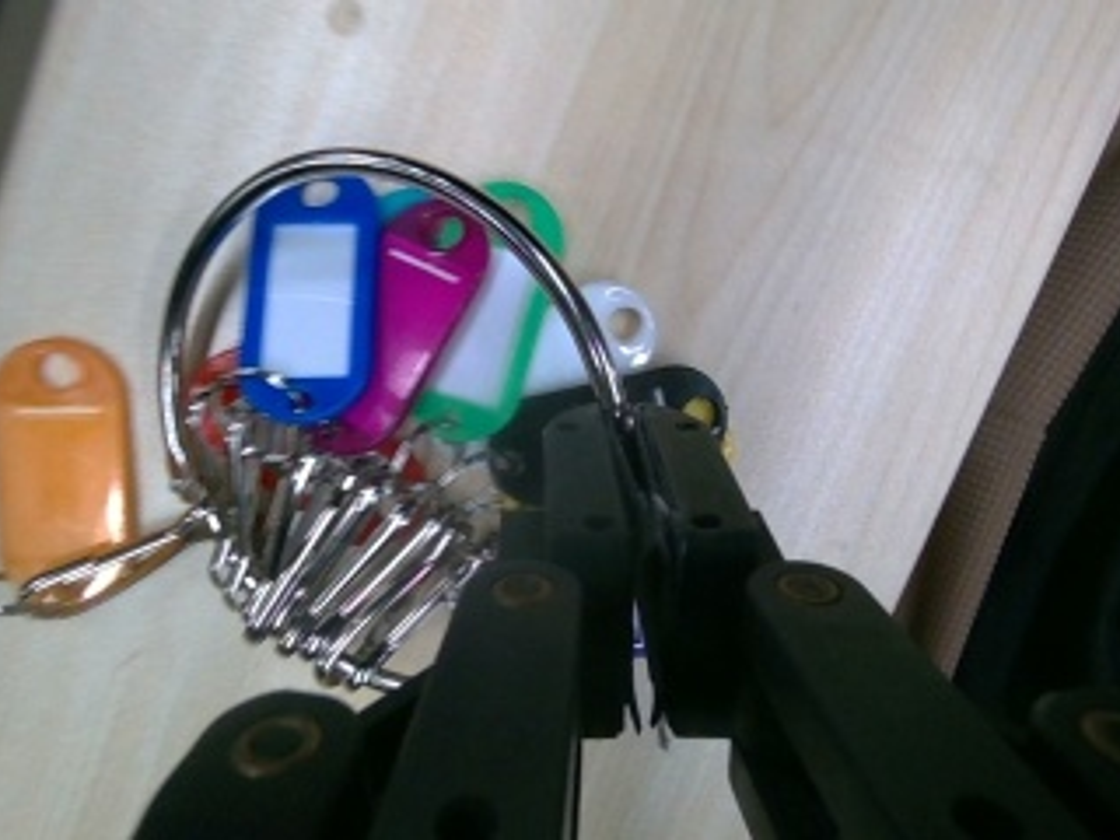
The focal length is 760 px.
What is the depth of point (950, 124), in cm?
15.6
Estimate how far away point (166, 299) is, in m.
0.135
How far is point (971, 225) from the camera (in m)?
0.160
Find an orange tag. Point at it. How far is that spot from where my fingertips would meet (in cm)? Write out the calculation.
Where the fingertips would meet: pixel (614, 470), depth ≈ 11.4 cm
Orange tag: pixel (57, 390), depth ≈ 13.3 cm
Ahead = object depth - fingertip depth = 13.3 - 11.4 = 1.9 cm
Right of the fingertips ≈ -9.7 cm
Down from the fingertips ≈ -1.3 cm
Distance = √(ahead² + right² + down²) = √(1.9² + (-9.7)² + (-1.3)²) = 10.0 cm
